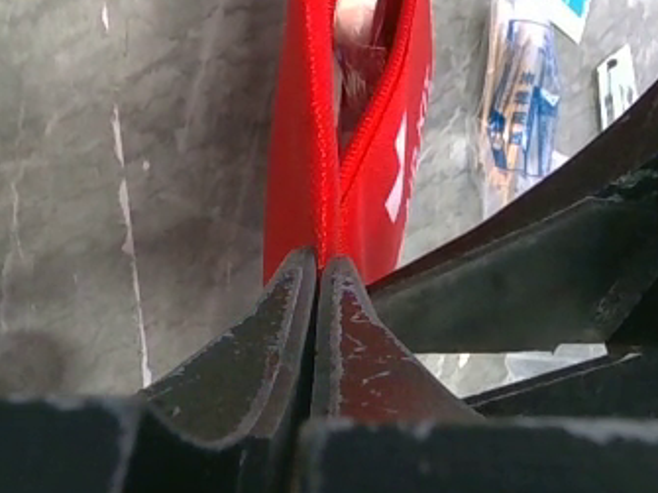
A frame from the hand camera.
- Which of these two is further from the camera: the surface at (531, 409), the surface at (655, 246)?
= surface at (655, 246)
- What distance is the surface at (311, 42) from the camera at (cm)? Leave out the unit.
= 15.8
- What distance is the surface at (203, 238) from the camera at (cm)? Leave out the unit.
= 25.7
